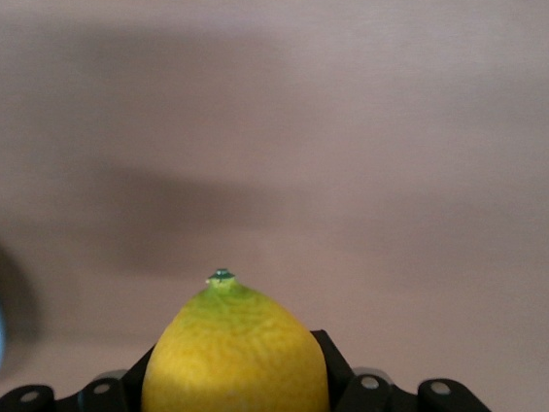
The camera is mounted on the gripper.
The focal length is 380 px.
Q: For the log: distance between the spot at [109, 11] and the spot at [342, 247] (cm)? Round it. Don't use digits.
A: Twenty-three centimetres.
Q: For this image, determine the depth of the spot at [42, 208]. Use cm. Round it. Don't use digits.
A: Twenty-eight centimetres.
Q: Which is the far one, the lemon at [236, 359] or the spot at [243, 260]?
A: The spot at [243, 260].
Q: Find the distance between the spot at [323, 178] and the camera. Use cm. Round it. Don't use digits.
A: Twenty-seven centimetres.
